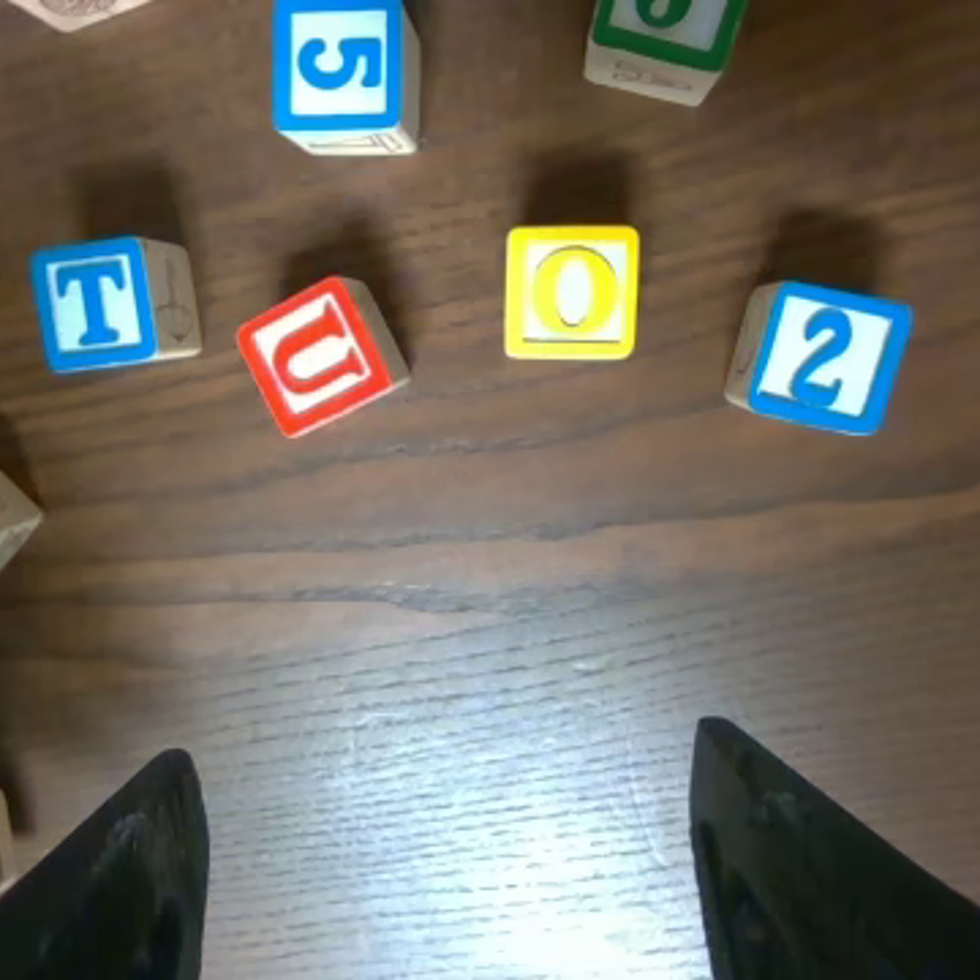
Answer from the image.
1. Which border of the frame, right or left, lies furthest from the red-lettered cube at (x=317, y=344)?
right
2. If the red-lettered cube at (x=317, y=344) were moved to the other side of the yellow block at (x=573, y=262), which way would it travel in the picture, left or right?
right
